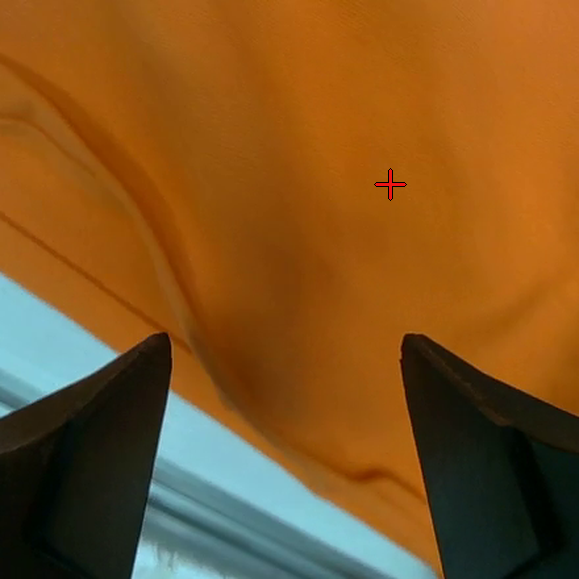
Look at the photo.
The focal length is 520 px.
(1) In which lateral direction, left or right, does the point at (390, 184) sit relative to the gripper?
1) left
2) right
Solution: 2
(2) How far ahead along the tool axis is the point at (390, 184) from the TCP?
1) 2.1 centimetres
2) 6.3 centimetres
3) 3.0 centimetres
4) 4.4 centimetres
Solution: 2
